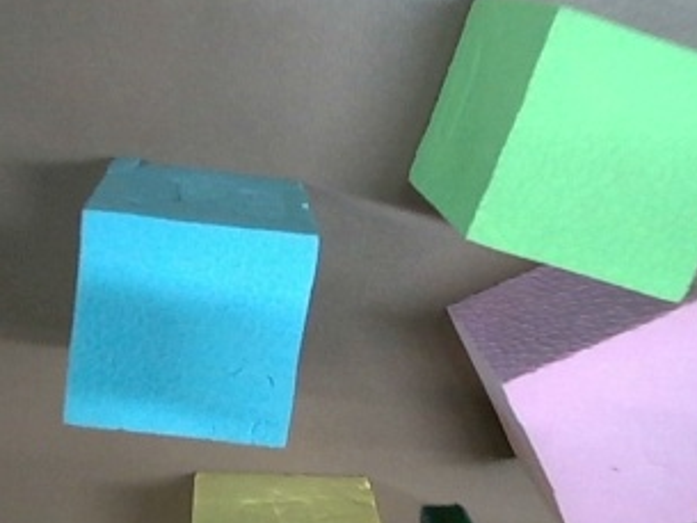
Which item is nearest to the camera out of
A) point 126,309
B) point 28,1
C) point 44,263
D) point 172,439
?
point 126,309

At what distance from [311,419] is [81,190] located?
0.108 metres

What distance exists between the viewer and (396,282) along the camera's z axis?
0.288m

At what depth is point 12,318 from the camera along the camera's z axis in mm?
273

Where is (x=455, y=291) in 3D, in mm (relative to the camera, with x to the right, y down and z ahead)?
(33, 9, 293)

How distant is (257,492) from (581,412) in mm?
110

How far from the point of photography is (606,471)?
0.254 meters

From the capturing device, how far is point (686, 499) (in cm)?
26.0

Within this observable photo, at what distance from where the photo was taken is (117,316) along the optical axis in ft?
0.685

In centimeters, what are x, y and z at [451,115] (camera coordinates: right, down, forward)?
(2.9, -4.2, 25.8)

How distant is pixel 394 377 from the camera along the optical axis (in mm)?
300

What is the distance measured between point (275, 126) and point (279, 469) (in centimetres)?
11.8

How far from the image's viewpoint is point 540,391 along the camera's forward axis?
24.4cm

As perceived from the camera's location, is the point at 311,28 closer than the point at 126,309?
No

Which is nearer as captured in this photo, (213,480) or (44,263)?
(44,263)

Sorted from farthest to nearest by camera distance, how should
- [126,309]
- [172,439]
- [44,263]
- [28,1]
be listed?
[172,439], [44,263], [28,1], [126,309]

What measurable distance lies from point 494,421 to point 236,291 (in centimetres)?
13.1

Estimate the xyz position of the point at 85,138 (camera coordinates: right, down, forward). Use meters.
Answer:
(-0.079, -0.037, 0.258)

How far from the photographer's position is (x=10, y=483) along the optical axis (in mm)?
291

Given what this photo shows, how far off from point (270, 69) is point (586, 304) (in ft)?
0.369

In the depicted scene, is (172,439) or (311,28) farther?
(172,439)

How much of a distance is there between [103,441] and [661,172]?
0.620 feet

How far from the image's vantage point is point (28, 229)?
0.867 feet
